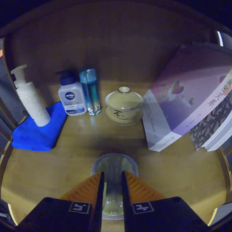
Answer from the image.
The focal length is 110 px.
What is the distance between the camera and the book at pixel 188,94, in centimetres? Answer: I'd estimate 13.6 cm.
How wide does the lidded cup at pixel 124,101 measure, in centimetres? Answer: About 7.1 cm, judging by the image.
